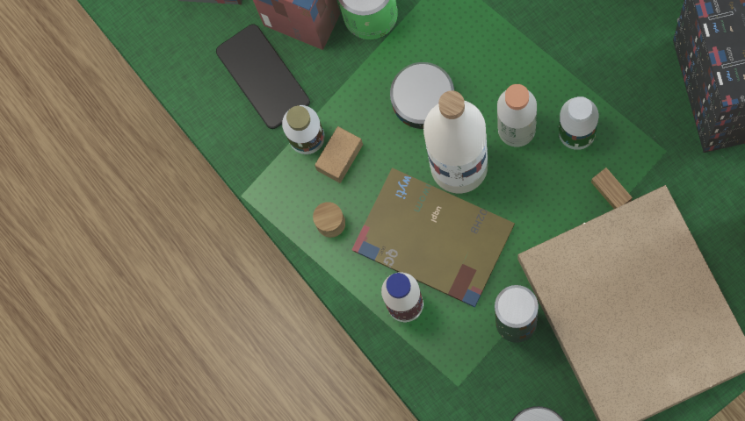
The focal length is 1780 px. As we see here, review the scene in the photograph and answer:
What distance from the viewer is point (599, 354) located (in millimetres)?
2250

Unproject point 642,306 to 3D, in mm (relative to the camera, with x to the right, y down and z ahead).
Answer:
(343, 122, 2259)

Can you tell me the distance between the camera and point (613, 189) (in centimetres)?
231.3

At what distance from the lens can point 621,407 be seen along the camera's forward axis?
223.3 centimetres

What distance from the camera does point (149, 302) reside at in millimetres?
3053

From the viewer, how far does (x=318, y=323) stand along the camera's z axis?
3.022 metres

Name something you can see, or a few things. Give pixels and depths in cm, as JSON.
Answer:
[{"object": "phone", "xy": [262, 74], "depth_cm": 239.7}, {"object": "book", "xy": [433, 237], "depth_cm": 232.8}]

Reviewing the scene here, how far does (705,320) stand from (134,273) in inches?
45.93

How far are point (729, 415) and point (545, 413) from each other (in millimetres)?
883

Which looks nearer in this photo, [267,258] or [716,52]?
[716,52]

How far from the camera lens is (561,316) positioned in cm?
226.4

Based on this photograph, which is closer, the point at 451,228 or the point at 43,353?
the point at 451,228

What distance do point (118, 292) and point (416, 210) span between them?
0.889 m

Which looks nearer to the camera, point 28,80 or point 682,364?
point 682,364

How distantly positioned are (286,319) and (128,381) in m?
0.289

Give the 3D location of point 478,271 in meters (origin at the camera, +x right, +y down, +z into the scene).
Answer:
(0.138, 0.079, 2.314)

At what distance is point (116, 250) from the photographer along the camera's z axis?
3078 mm

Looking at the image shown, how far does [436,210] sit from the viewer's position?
91.96 inches
